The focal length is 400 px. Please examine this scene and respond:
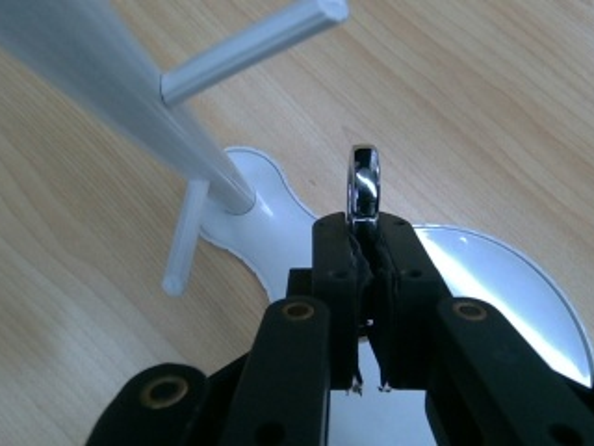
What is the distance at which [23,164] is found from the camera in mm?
258

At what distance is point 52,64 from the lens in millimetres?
77

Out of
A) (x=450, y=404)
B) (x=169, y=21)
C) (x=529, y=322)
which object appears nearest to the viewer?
(x=450, y=404)

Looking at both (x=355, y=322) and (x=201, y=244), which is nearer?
(x=355, y=322)

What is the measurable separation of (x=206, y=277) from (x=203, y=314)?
0.069ft

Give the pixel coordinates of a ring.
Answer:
[362,186]

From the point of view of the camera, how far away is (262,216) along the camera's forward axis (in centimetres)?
22.7

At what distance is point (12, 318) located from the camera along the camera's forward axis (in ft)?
0.803

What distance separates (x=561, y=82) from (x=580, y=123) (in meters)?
0.028

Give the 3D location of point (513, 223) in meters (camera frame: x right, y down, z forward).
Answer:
(0.125, 0.001, 0.224)

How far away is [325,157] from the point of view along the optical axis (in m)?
0.241

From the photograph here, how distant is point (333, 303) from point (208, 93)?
0.210 metres

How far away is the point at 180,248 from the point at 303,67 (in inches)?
6.48

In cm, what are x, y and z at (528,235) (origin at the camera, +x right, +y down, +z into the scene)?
(13.3, 0.7, 22.2)

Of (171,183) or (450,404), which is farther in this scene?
(171,183)

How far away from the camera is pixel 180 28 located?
0.263 meters

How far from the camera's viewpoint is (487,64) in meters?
0.239

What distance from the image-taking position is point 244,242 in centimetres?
22.5
